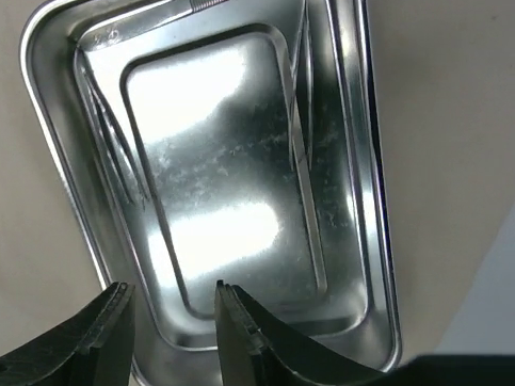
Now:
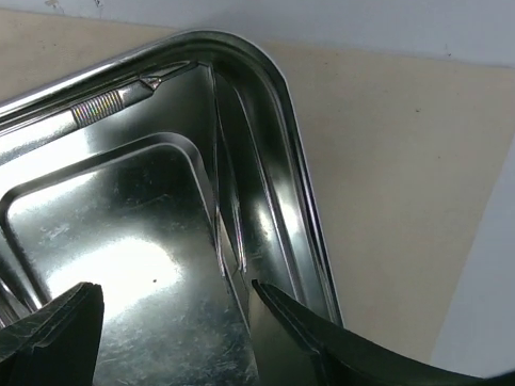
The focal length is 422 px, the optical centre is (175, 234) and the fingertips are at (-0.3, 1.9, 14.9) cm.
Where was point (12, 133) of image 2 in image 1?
[142, 12]
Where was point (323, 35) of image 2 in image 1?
out of view
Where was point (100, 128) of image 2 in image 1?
[210, 14]
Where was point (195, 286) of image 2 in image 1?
[264, 164]
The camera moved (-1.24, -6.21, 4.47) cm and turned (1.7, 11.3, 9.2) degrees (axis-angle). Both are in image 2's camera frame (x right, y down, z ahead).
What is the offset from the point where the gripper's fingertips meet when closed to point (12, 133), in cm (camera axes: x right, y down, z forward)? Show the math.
Same point in image 1: (142, 12)
Lens distortion: small
Corrected for the turn = (142, 12) rotated by (-1.7, -11.3, -9.2) degrees = (22, 33)
Shift in y = 33 − 133 = -100 px
Pixels from centre = 33 − 234 = -201 px
Depth = (focal length × move down − pixels from centre × move ahead) / shift = (422 × (-6.21) − (-201) × 4.47) / (-100) = (-2620.62 − (-898.47)) / (-100) = -1722.15 / (-100) = 17.2 cm
Right of the camera = (x − centre x) × depth / focal length = (12 − 175) × 17.2 / 422 = -6.6 cm
Down from the camera = (y − centre y) × depth / focal length = (133 − 234) × 17.2 / 422 = -4.1 cm
Offset = (right, down, depth) − fingertips = (-6.6, -4.1, 17.2) − (-0.3, 1.9, 14.9) = (-6.3, -6.0, 2.3) cm
Is that point where the fingertips would close? no
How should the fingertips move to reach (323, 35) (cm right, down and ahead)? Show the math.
Same point in image 1: out of view, so can't triangulate
Depth ≈ 16.9 cm
Right of the camera = (x − centre x) × depth / focal length = (323 − 175) × 16.9 / 422 = 5.9 cm
Down from the camera = (y − centre y) × depth / focal length = (35 − 234) × 16.9 / 422 = -8.0 cm
Offset = (right, down, depth) − fingertips = (5.9, -8.0, 16.9) − (-0.3, 1.9, 14.9) = (6.2, -9.9, 2.0) cm
Is that point where the fingertips would close? no
